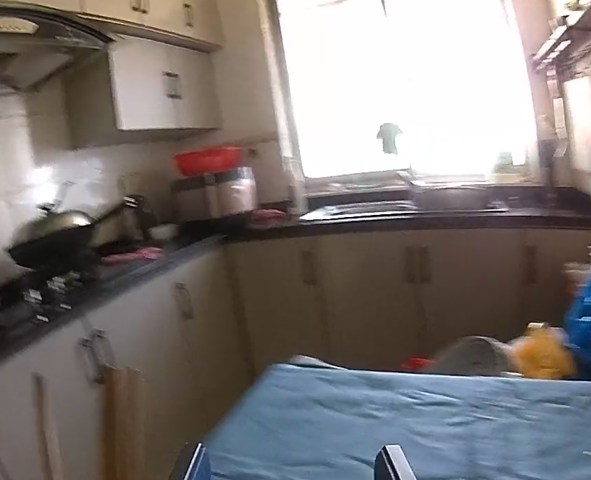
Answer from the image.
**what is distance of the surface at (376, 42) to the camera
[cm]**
188.0 centimeters or so.

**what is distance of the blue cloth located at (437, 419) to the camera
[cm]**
41.6 centimeters or so.

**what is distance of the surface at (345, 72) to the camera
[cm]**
197.1 centimeters or so.

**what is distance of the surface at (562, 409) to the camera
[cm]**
38.8 centimeters or so.

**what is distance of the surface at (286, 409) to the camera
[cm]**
47.8 centimeters or so.

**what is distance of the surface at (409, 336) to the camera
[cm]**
145.7 centimeters or so.

